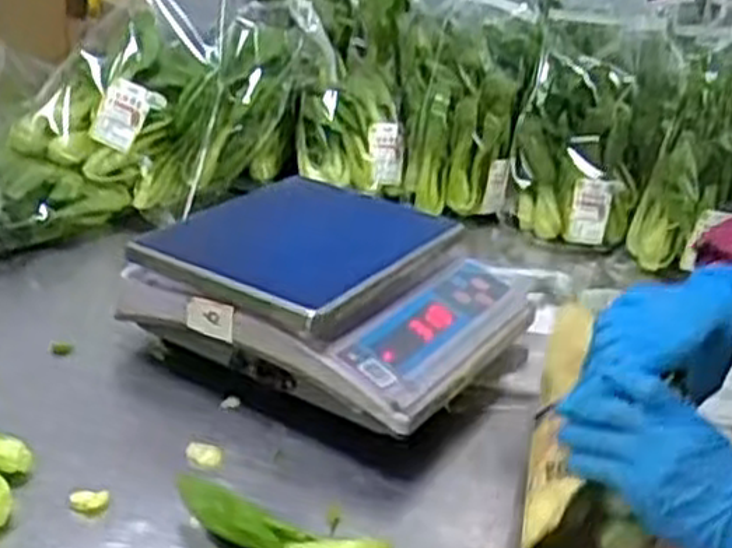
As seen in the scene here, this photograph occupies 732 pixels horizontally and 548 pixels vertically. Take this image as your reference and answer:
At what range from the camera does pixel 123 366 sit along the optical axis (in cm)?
90.4

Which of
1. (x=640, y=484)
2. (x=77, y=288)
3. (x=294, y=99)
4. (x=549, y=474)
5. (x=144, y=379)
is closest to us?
(x=640, y=484)

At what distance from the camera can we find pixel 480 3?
130.1cm

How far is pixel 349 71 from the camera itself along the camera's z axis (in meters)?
1.329

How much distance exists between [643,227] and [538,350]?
0.330 meters

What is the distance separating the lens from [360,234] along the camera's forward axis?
3.198 ft

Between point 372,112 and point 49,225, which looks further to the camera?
point 372,112

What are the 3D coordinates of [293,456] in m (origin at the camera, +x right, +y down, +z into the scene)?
(-0.060, 0.150, 0.826)

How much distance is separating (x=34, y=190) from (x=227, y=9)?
1.160ft

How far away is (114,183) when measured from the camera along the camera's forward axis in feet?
3.607

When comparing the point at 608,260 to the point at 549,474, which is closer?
the point at 549,474

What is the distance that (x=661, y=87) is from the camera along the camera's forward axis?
130.4 cm

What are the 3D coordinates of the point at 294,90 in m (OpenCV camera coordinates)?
(-0.089, -0.228, 1.242)

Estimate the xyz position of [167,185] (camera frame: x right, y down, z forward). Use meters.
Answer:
(-0.228, -0.102, 1.143)

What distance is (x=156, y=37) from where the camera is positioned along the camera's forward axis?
3.808 ft

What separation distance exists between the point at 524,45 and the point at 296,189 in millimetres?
425

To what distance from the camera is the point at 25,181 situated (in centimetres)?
103.2

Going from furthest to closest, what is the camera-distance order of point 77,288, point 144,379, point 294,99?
point 294,99, point 77,288, point 144,379

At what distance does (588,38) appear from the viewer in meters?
1.345

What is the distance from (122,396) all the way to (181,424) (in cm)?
6.6

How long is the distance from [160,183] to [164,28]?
191mm

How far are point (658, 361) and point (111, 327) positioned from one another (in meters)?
0.492
